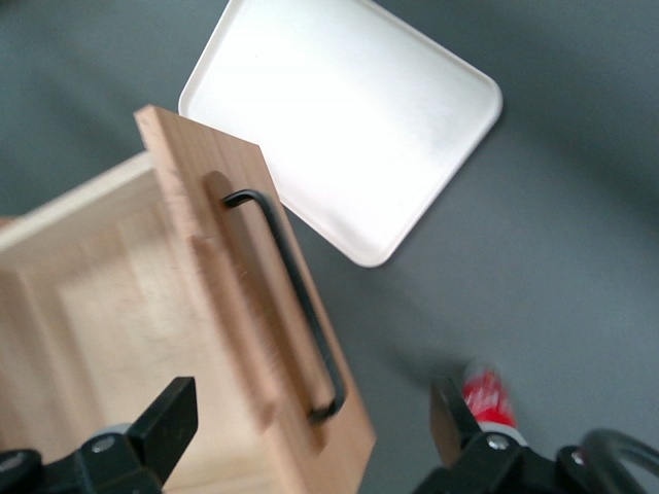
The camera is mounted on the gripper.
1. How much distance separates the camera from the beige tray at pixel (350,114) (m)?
Looks like 0.507 m.
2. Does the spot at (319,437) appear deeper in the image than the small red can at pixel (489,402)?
nope
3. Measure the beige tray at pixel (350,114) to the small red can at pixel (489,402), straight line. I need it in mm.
I get 374 mm.
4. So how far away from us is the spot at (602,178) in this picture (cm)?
I'd estimate 43.1 cm.
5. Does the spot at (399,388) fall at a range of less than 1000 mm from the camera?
yep
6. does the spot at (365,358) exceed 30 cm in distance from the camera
yep
